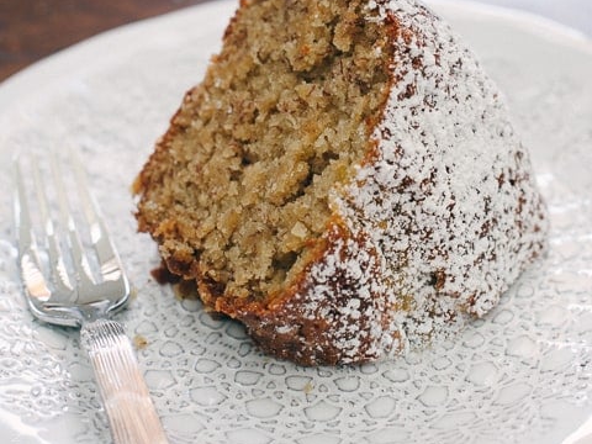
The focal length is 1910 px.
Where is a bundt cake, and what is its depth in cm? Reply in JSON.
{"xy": [342, 170], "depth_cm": 44.6}
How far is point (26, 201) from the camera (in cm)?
48.8
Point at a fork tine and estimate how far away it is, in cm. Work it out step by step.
Pixel: (49, 238)
Opposite edges: (31, 157), (63, 294)
Size in the image = √((63 - 31)² + (294 - 157)²) = 141 px
Actual size ≈ 3.4 cm
Distance from the camera = focal length × actual size / size in the image = 1910 × 3.4 / 141 = 46.1 cm
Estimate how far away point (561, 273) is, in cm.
47.6
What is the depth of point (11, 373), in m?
0.435
